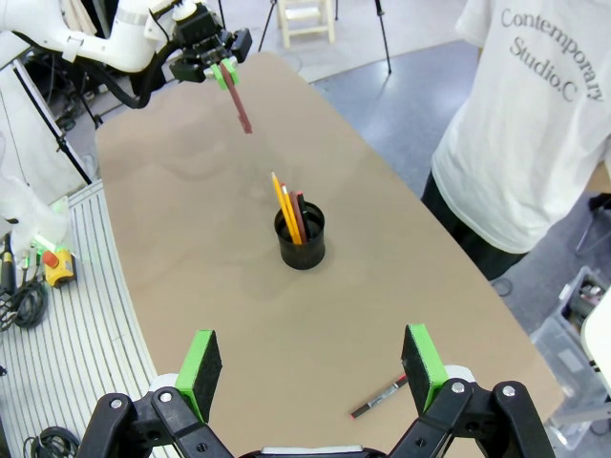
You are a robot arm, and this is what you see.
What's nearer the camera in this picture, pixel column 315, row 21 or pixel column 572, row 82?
pixel column 572, row 82
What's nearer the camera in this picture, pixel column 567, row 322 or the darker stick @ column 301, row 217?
darker stick @ column 301, row 217
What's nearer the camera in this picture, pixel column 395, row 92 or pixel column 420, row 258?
pixel column 420, row 258
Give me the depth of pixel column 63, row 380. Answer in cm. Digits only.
65.5
